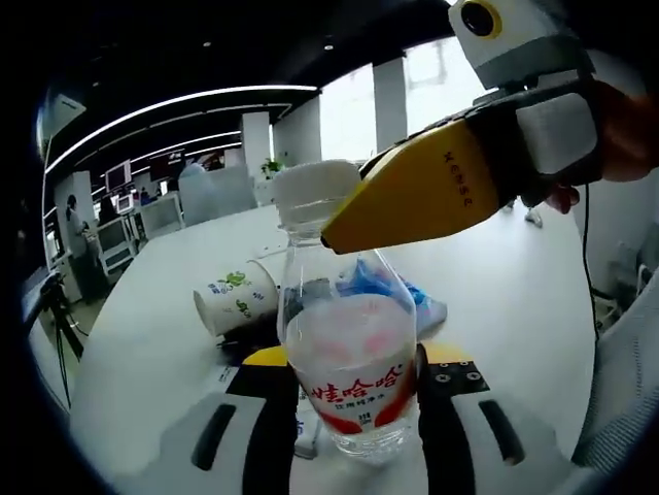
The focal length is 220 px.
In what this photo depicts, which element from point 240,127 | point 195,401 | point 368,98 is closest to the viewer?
point 195,401

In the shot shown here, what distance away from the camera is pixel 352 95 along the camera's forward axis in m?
3.106

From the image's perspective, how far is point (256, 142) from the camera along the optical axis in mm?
4708

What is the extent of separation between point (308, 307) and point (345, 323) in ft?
0.045

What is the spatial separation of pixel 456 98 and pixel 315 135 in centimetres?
323.5

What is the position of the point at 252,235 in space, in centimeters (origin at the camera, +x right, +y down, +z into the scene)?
(-27.8, -5.2, 57.4)

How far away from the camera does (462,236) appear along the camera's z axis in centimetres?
49.3

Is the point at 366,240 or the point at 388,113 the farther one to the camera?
the point at 388,113

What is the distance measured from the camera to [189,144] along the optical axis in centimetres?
405.4

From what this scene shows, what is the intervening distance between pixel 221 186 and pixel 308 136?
4.184m

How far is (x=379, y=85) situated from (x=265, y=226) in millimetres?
3179

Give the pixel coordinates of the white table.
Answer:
[154, 341]

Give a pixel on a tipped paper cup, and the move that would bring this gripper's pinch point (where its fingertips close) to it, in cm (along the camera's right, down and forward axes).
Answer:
(233,300), offset (-11.1, -0.5, 6.2)

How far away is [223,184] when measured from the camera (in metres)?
1.032

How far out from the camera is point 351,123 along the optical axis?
3.370 m

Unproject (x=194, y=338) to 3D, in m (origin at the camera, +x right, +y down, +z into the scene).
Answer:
(-0.204, 0.110, 0.214)

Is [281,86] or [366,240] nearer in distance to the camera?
[366,240]

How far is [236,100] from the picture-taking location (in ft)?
11.408

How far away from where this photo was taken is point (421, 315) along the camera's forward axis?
0.216m
